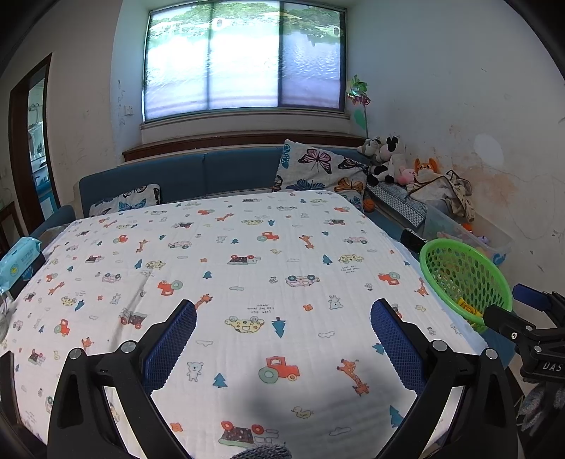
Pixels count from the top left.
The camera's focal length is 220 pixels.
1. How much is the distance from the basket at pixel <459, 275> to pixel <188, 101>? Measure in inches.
89.9 inches
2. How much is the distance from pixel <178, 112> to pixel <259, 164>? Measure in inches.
46.7 inches
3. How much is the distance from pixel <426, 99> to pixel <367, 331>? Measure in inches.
56.4 inches
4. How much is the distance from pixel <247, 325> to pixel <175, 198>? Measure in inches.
49.2 inches
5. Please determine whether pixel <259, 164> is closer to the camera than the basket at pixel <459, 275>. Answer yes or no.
no
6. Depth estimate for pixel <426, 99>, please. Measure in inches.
36.1 inches
